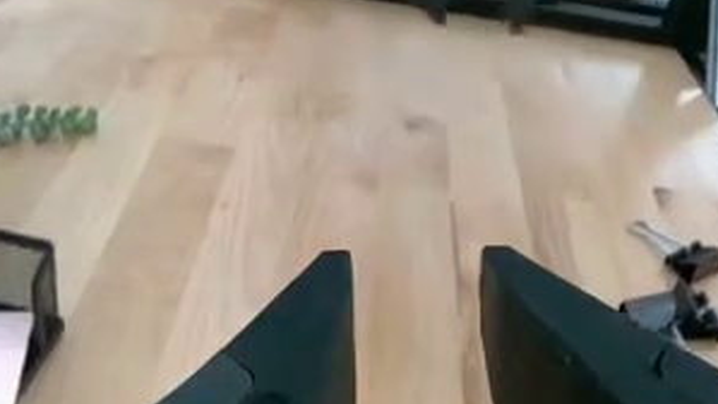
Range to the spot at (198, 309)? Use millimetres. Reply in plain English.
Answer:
The distance from the camera to the spot at (198, 309) is 382 millimetres.
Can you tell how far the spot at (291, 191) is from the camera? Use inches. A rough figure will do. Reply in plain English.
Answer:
From the lens, the spot at (291, 191) is about 18 inches away.
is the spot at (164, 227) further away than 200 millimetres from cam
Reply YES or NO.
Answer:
YES
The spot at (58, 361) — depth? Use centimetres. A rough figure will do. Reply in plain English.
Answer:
From the lens, the spot at (58, 361) is about 34 centimetres away.
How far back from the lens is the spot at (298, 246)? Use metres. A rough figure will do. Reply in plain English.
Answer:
The distance between the lens and the spot at (298, 246) is 0.43 metres.
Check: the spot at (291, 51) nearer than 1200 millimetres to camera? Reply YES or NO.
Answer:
YES
